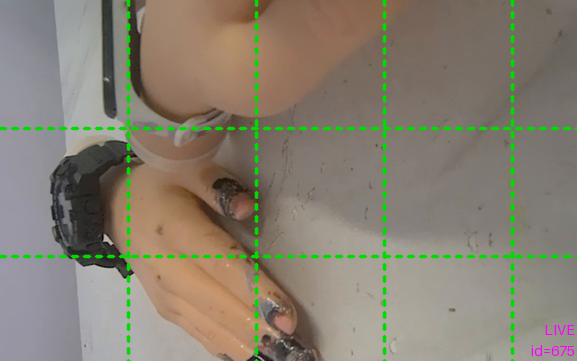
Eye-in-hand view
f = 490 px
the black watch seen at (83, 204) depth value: 30 cm
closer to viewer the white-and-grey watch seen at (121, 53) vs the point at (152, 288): The white-and-grey watch seen at (121, 53)
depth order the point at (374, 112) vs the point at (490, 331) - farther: The point at (374, 112)
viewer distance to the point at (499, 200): 13 cm
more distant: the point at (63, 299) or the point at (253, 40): The point at (63, 299)
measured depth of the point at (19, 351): 67 cm
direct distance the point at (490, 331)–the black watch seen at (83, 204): 24 cm
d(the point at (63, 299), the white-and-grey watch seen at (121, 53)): 58 cm
